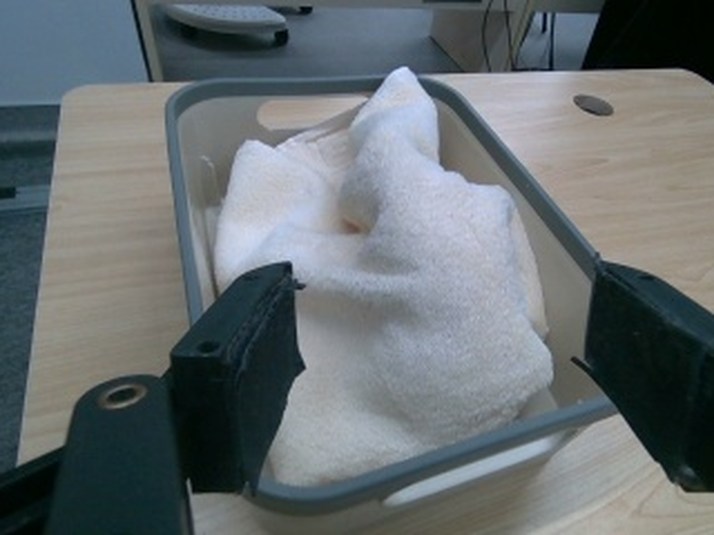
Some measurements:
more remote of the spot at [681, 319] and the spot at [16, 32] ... the spot at [16, 32]
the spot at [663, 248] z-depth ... 38.7cm
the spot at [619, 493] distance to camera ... 24.5cm
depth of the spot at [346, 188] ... 24.7cm
